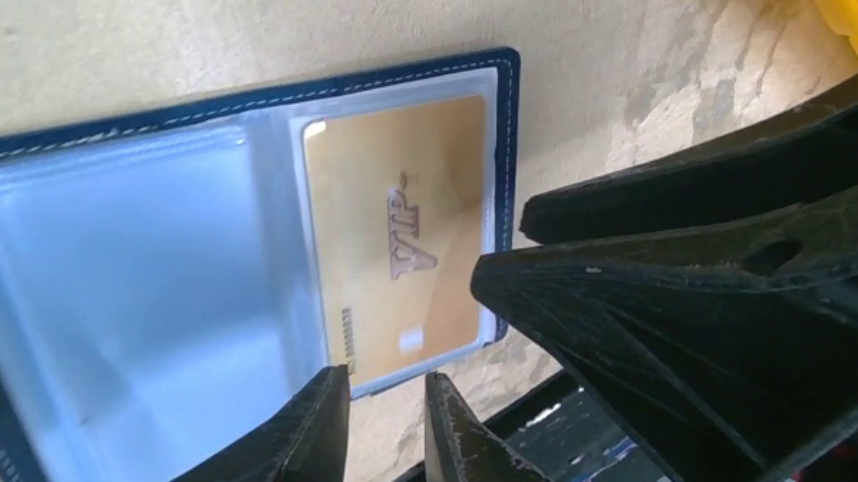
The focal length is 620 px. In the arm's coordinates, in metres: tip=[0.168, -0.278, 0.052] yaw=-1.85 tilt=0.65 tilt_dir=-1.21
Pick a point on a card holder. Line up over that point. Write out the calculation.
Card holder: at (141, 261)
Where the gripper would land: (314, 306)
Gap right in the picture ≈ -0.044 m
Gap up in the picture ≈ 0.026 m
Picture right, in the arm's axes = (cos(yaw), sin(yaw)) = (cos(-1.85), sin(-1.85)) = (-0.276, -0.961)
Picture up, in the arm's axes = (-sin(yaw), cos(yaw)) = (0.961, -0.276)
Move = gap right * picture right + gap up * picture up = -0.044 * (-0.276, -0.961) + 0.026 * (0.961, -0.276) = (0.037, 0.035) m
Target = tip + move = (0.168, -0.278) + (0.037, 0.035) = (0.205, -0.243) m
Distance to move = sqrt(0.037^2 + 0.035^2) = 0.051 m
Lined up before moving (within 0.02 m)? 0.051 >= 0.02, so no
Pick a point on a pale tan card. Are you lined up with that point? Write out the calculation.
Pale tan card: at (393, 159)
Where the gripper would land: (314, 306)
Gap right in the picture ≈ 0.027 m
Gap up in the picture ≈ 0.039 m
Picture right, in the arm's axes = (cos(yaw), sin(yaw)) = (cos(-1.85), sin(-1.85)) = (-0.276, -0.961)
Picture up, in the arm's axes = (-sin(yaw), cos(yaw)) = (0.961, -0.276)
Move = gap right * picture right + gap up * picture up = 0.027 * (-0.276, -0.961) + 0.039 * (0.961, -0.276) = (0.030, -0.037) m
Target = tip + move = (0.168, -0.278) + (0.030, -0.037) = (0.198, -0.315) m
Distance to move = sqrt(0.030^2 + (-0.037)^2) = 0.048 m
Lined up (within 0.02 m)? 0.048 >= 0.02, so no
